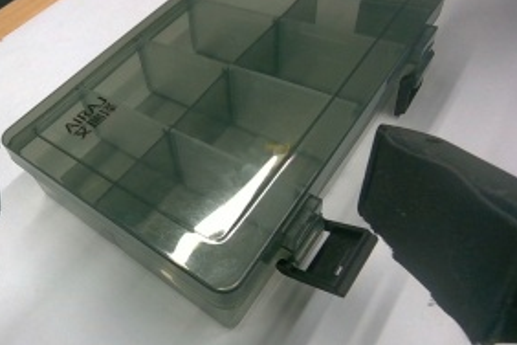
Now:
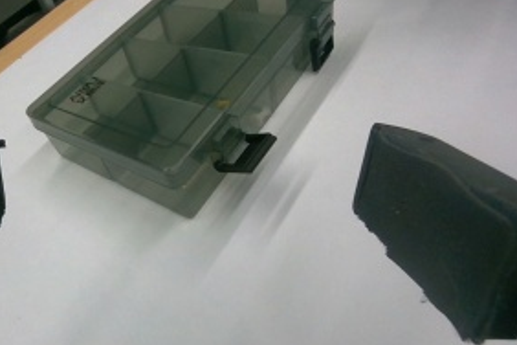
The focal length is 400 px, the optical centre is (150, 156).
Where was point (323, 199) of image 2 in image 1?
[428, 325]
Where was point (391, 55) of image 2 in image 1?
[500, 105]
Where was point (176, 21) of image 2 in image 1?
[208, 21]
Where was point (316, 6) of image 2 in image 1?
[419, 31]
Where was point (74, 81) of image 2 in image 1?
[71, 97]
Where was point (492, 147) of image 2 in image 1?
out of view
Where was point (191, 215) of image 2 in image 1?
[232, 323]
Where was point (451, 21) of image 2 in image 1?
out of view
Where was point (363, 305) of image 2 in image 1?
out of view
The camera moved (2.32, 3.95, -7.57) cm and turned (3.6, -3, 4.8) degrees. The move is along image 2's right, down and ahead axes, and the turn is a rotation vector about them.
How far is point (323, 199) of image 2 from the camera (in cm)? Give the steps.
In image 1: (428, 325)
Lens distortion: small
Without the rotation = (428, 325) rotated by (-3.6, 3, -4.8) degrees = (484, 336)
Shift in x = 484 - 323 = 161 px
Pixels from centre = 484 - 150 = 334 px
Depth = (focal length * move right - pixels from centre * move ahead) / shift = (400 * 2.32 - 334 * (-7.57)) / 161 = (928 - (-2528.38)) / 161 = 3456.38 / 161 = 21.5 cm
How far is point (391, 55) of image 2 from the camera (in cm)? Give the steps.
In image 1: (500, 105)
Lens distortion: small
Without the rotation = (500, 105) rotated by (-3.6, 3, -4.8) degrees = (531, 97)
Shift in x = 531 - 391 = 140 px
Pixels from centre = 531 - 150 = 381 px
Depth = (focal length * move right - pixels from centre * move ahead) / shift = (400 * 2.32 - 381 * (-7.57)) / 140 = (928 - (-2884.17)) / 140 = 3812.17 / 140 = 27.2 cm
